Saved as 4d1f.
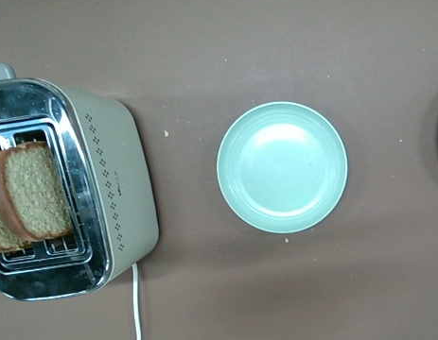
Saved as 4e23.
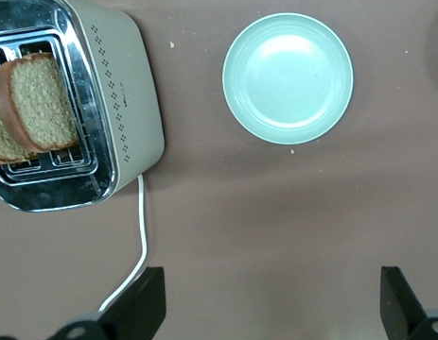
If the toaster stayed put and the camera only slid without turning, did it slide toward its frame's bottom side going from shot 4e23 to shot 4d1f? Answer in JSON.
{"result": "no"}
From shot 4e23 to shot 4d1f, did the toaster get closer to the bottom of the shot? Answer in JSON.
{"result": "yes"}
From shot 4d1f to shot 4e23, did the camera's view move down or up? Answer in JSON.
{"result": "down"}
